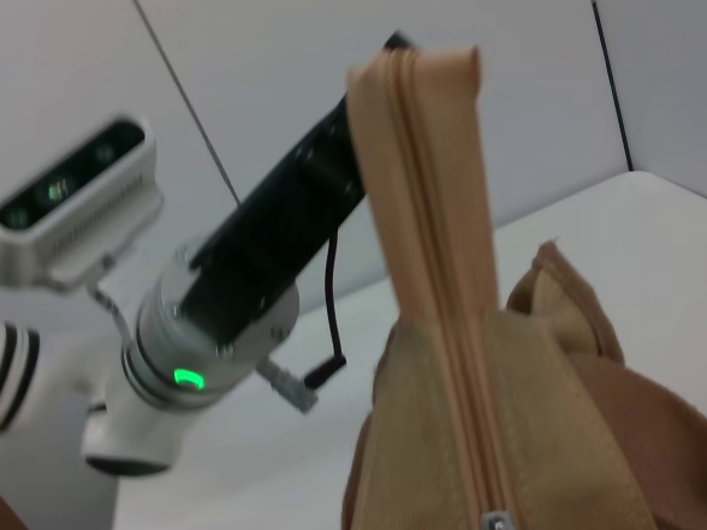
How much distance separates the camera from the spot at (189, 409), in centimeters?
Around 29 centimeters.
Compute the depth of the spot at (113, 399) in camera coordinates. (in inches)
Maybe 13 inches.
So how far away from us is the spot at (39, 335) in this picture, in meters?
I'd say 0.35 meters.
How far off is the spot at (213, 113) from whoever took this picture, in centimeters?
Roughly 69 centimeters.
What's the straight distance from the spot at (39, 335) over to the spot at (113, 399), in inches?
I'd say 2 inches.
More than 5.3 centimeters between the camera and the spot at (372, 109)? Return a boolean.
true
